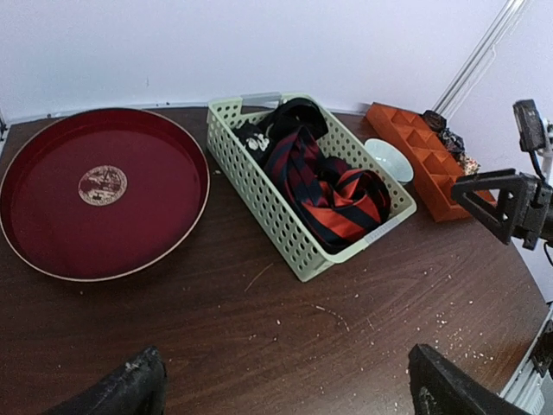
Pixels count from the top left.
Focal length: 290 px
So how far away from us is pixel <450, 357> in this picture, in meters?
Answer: 0.367 m.
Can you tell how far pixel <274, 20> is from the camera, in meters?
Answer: 0.454 m.
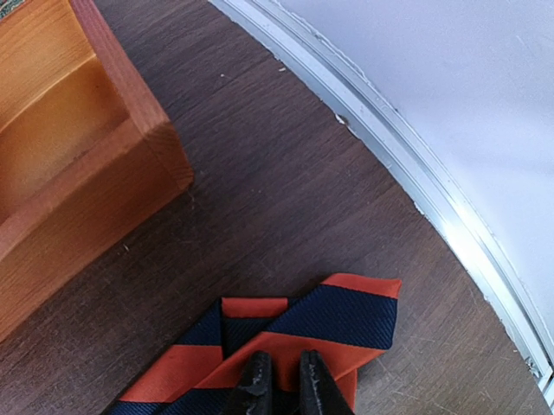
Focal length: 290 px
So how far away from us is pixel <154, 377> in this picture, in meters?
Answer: 0.086 m.
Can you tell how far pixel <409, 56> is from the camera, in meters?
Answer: 0.146 m.
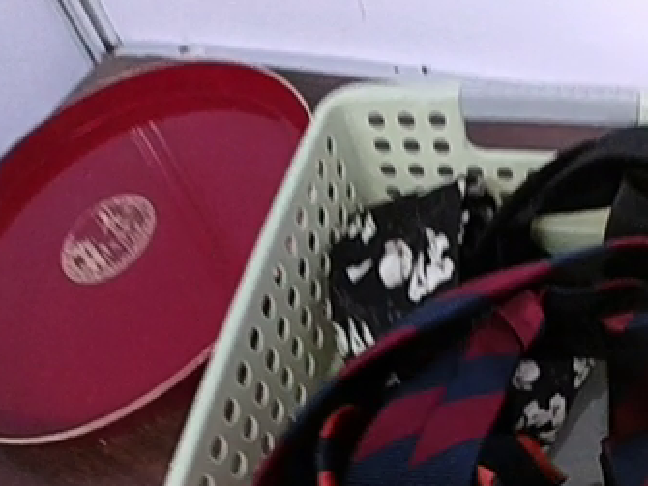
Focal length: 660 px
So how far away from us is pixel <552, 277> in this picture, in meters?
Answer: 0.221 m.
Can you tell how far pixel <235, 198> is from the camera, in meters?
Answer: 0.400 m.
